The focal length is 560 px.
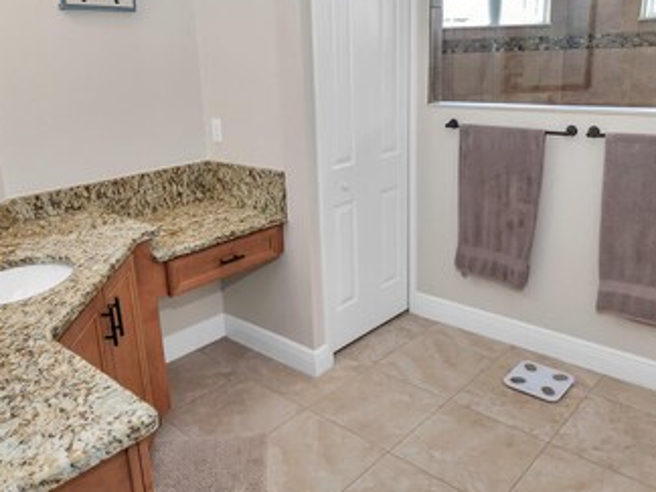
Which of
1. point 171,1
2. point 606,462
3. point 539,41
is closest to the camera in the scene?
point 606,462

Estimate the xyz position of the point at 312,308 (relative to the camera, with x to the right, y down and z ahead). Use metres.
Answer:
(-0.07, 0.28, 2.58)

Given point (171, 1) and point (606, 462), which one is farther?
point (171, 1)

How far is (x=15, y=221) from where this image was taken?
7.08 feet

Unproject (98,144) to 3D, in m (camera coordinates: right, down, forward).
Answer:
(-0.99, -0.44, 2.37)

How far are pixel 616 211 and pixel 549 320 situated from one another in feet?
2.14

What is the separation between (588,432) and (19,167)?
245 cm

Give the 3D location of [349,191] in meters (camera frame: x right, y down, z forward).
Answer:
(0.10, -0.27, 2.61)

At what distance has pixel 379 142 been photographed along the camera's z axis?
271 cm

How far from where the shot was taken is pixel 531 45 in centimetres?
287

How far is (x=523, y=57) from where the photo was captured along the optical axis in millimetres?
2843

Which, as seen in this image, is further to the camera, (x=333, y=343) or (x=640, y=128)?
(x=333, y=343)

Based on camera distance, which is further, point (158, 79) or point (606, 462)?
point (158, 79)

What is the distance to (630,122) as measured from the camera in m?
2.24

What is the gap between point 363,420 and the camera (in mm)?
2353

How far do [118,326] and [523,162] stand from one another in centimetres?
185

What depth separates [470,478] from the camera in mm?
2019

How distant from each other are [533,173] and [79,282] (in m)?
1.94

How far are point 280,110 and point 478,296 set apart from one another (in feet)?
4.69

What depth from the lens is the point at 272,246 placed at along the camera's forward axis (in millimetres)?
2519

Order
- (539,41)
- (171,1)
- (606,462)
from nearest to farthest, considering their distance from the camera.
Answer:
1. (606,462)
2. (171,1)
3. (539,41)

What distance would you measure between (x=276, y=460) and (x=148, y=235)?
3.18 ft

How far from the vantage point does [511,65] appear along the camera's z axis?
2.84m
